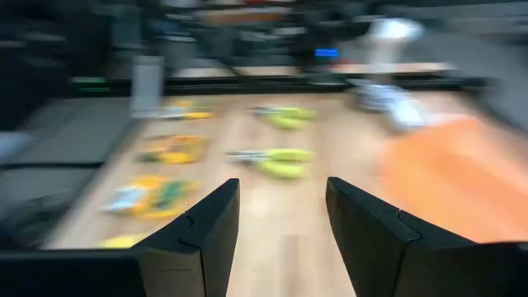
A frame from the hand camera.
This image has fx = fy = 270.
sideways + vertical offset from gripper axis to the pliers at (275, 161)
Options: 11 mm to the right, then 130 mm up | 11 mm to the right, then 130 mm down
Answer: 11 mm to the right, then 130 mm down
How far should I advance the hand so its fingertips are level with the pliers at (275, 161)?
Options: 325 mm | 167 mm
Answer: 325 mm
